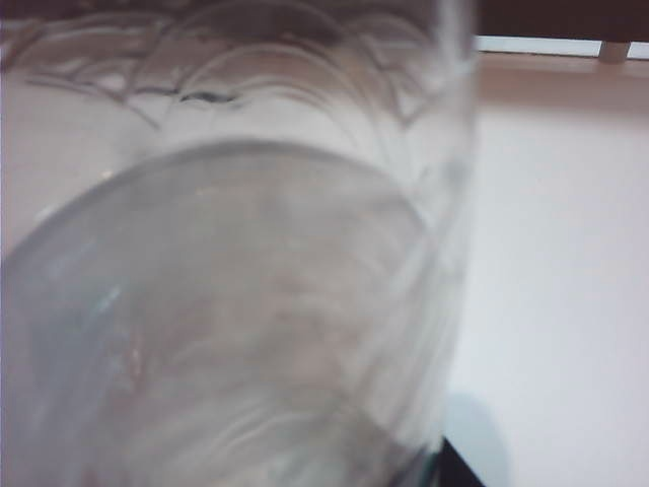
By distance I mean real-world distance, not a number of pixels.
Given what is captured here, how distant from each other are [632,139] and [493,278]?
0.583 ft

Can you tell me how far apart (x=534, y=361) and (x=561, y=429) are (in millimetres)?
36

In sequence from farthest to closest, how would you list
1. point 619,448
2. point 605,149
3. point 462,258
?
point 605,149, point 462,258, point 619,448

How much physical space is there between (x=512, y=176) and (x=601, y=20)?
0.614 ft

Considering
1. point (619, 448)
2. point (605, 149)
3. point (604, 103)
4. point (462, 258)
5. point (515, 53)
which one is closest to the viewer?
point (619, 448)

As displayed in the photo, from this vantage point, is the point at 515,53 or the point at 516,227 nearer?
the point at 516,227

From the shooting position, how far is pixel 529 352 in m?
0.247

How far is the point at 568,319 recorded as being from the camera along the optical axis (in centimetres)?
25.6

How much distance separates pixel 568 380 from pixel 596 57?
0.355 meters

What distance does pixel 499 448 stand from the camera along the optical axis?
0.217m

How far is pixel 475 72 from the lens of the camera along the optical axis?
18.12 inches

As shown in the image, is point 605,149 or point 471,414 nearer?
point 471,414

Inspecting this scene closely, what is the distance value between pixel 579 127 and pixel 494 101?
3.04 inches

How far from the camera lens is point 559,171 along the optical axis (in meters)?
0.340

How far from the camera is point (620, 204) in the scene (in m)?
0.308

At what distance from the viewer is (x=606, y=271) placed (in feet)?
0.899

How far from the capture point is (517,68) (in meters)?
0.454

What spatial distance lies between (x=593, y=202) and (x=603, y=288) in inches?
2.94

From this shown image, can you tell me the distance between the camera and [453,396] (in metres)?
0.237

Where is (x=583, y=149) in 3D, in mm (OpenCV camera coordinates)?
(193, -70, 354)

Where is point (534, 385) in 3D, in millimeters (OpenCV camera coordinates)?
(103, 72, 234)

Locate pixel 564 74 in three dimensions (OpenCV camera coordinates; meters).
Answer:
(0.218, -0.156, 0.432)

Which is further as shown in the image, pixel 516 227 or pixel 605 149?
pixel 605 149
